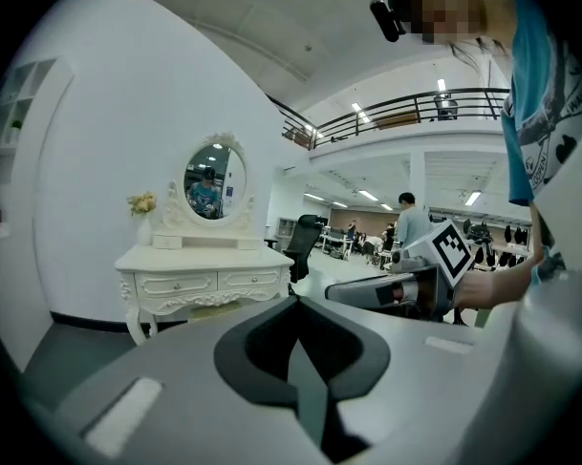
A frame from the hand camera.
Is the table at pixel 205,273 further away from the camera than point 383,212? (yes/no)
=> no
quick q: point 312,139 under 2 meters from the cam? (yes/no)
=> no
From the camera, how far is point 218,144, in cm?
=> 88.9 centimeters, roughly.
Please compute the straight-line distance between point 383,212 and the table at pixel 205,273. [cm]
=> It's about 608.9 centimeters.
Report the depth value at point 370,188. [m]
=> 4.392 meters.
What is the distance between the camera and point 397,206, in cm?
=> I'd say 470.0 centimeters.
